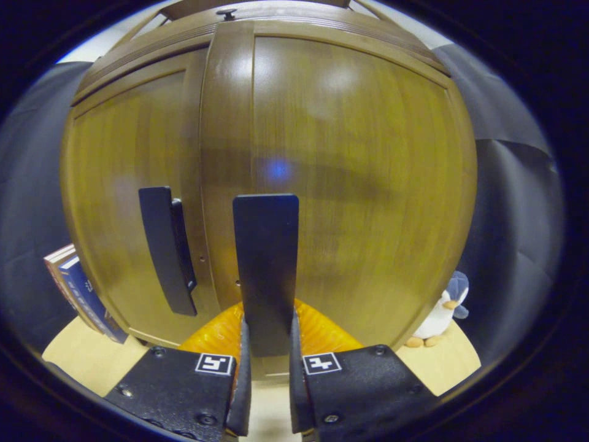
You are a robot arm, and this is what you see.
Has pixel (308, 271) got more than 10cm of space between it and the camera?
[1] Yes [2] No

1

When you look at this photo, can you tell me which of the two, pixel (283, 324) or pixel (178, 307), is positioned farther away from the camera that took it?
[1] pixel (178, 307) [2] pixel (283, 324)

1

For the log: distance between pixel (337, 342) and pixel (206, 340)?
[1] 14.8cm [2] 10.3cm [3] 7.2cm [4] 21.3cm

3

